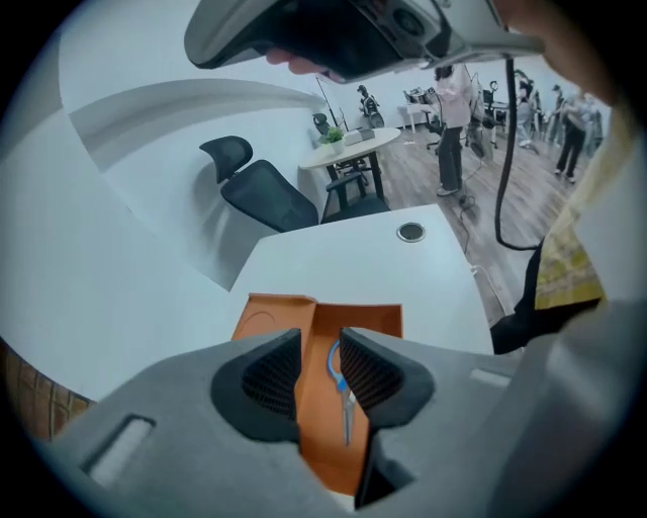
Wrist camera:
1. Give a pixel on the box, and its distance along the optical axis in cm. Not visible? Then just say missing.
[272, 318], 23.2 centimetres
